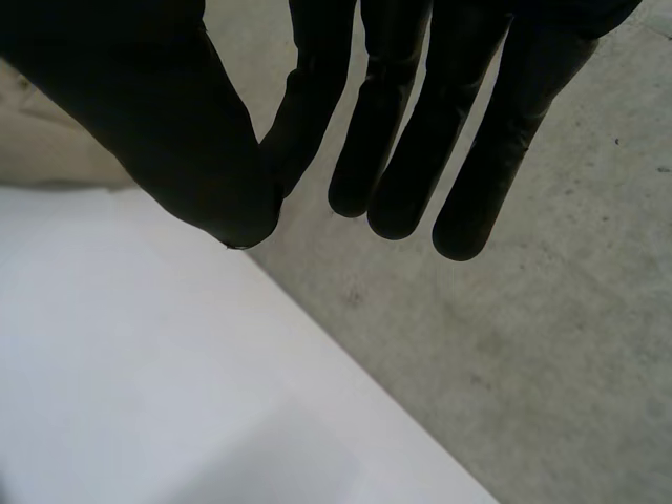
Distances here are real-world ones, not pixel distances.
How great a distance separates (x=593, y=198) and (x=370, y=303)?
32.2cm

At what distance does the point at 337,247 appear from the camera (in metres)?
0.640

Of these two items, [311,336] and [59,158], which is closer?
[59,158]

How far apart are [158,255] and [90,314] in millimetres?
157

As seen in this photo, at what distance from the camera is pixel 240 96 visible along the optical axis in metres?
0.705

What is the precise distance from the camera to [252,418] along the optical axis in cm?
40.0

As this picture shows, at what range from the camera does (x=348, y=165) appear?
13.4cm

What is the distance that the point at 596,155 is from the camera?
0.493 m

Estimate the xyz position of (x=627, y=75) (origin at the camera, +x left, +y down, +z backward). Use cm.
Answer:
(-34.5, -20.3, -47.8)

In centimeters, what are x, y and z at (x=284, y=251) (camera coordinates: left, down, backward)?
(7.9, 0.5, -68.1)

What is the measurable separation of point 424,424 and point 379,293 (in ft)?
0.649

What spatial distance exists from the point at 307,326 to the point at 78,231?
1.074 feet

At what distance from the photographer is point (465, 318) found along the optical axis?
56.3 cm

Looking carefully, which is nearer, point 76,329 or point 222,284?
point 76,329

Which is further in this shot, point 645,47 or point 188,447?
point 645,47

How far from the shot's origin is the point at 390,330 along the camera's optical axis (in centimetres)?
60.8

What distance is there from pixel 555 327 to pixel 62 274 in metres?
0.563

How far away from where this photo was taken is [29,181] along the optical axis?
478 millimetres

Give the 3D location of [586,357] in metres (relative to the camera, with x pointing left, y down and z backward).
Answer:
(-0.313, 0.134, -0.505)

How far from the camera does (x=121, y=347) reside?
14.68 inches

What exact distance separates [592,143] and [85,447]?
0.593 metres
